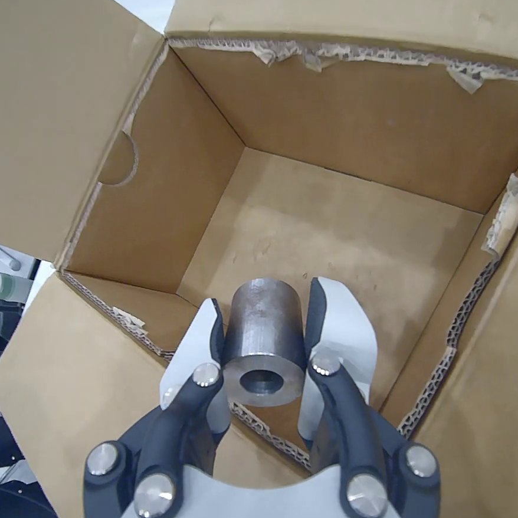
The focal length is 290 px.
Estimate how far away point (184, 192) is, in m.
0.328
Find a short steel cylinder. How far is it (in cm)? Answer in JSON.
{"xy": [261, 343], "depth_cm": 10.7}
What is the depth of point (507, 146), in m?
0.169
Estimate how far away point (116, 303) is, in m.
0.242
